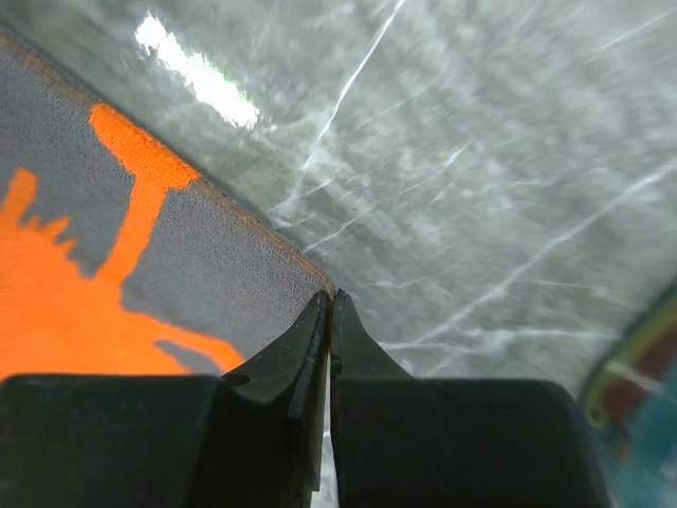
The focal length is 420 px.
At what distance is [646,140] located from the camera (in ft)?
0.747

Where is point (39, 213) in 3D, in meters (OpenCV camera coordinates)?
(-0.141, -0.018, 0.189)

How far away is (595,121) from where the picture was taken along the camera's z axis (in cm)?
22.1

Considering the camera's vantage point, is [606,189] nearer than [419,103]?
No

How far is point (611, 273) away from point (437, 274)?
0.107m

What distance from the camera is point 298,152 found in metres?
0.203

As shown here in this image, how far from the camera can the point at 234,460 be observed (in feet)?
0.129

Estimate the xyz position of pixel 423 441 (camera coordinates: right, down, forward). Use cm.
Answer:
(0.6, 1.4, 3.1)

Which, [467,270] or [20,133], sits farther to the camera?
[467,270]

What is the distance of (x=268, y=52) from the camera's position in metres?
0.192

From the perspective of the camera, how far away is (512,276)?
0.232m

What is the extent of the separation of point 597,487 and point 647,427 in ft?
0.764

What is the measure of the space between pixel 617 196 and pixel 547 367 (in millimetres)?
106

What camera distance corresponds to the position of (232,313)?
0.690 feet

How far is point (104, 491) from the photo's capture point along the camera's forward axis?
29 millimetres

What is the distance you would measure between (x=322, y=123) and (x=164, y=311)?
0.122 meters

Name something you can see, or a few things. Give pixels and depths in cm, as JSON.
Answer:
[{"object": "towel", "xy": [139, 266], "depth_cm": 19.9}]
